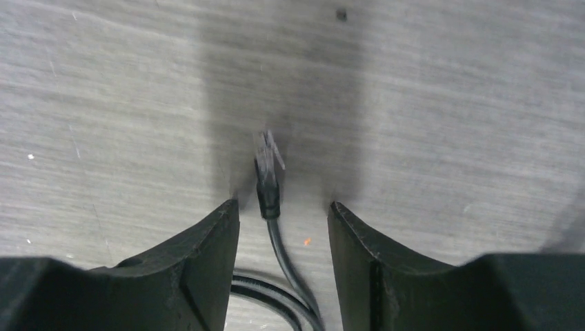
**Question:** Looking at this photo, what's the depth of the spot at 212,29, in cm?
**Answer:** 10.8

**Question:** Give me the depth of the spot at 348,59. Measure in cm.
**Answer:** 11.3

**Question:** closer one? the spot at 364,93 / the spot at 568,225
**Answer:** spot at 364,93

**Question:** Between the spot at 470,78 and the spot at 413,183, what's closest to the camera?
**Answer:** spot at 470,78

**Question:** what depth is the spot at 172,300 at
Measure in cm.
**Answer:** 6.1

